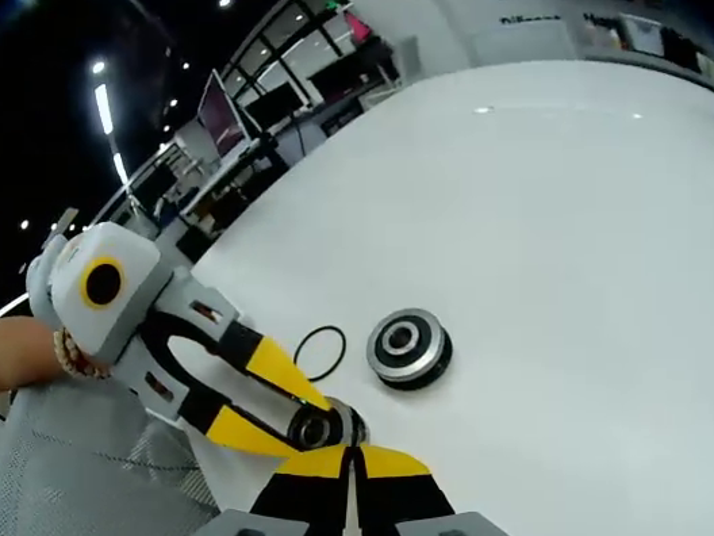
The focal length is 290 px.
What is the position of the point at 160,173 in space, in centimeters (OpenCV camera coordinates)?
(-227.6, -118.6, 267.4)

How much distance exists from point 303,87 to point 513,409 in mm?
4258

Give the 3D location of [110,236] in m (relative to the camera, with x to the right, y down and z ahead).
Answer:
(-0.132, -0.023, 0.112)

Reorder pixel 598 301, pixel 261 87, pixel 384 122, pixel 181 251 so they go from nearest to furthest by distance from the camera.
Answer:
pixel 598 301 < pixel 384 122 < pixel 181 251 < pixel 261 87

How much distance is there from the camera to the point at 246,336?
0.140m

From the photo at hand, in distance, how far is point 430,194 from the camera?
0.272 m

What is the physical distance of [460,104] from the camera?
18.53 inches

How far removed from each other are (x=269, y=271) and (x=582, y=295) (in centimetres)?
30.3

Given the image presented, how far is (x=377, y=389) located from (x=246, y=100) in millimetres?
5024

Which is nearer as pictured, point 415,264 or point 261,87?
point 415,264

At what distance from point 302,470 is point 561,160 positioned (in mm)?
311

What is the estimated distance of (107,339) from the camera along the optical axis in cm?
11.0

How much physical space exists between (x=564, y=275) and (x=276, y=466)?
0.688ft

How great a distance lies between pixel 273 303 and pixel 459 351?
186mm

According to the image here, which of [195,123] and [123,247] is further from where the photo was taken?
[195,123]

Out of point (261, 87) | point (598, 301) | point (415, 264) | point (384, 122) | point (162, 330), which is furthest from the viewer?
point (261, 87)

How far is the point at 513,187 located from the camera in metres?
0.220

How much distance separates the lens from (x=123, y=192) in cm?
363.3

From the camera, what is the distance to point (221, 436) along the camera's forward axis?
0.361ft

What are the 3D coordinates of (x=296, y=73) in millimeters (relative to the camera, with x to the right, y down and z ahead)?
(-801, -2721, 3258)

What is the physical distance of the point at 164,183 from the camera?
271.5cm

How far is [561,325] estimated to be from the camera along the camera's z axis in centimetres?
12.1

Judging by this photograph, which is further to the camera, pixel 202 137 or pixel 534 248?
pixel 202 137
